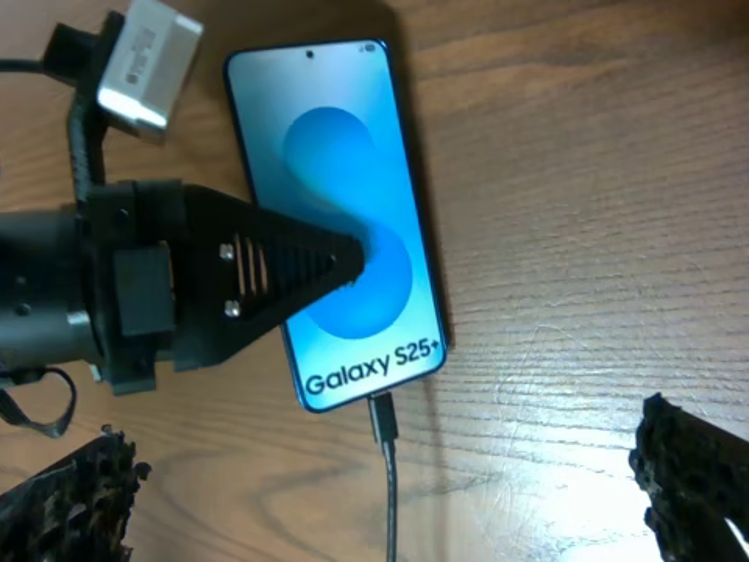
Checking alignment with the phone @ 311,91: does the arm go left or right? left
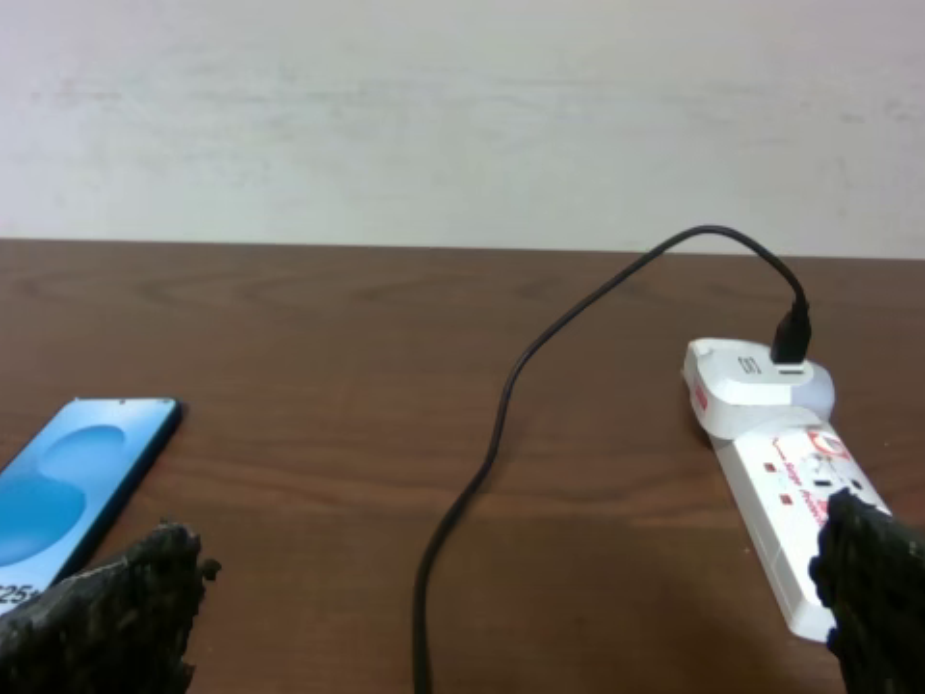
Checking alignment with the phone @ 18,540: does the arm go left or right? left
